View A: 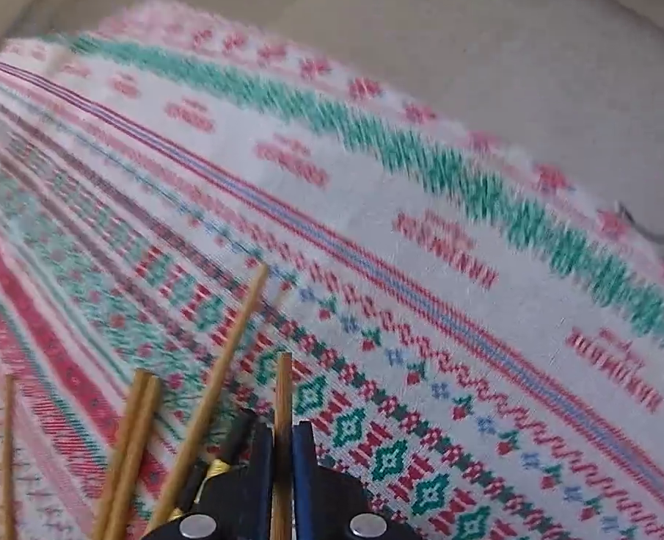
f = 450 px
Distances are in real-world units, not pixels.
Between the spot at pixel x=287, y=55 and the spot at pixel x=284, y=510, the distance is 7.7 inches.
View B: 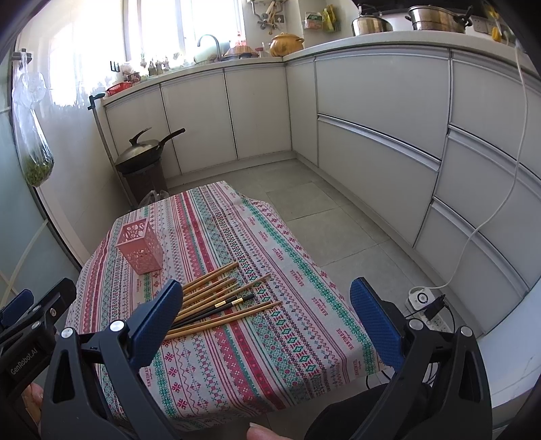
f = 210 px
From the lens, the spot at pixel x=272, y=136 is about 53.5 inches away.
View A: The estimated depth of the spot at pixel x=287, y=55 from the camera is 8.1 inches.
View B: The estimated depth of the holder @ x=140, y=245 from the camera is 14.5 inches.
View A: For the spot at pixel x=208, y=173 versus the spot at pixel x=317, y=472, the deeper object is the spot at pixel x=208, y=173.
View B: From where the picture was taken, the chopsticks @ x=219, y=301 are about 13.5 inches away.
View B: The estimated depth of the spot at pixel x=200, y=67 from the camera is 37.2 inches.
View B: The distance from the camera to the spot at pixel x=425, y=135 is 16.7 inches.
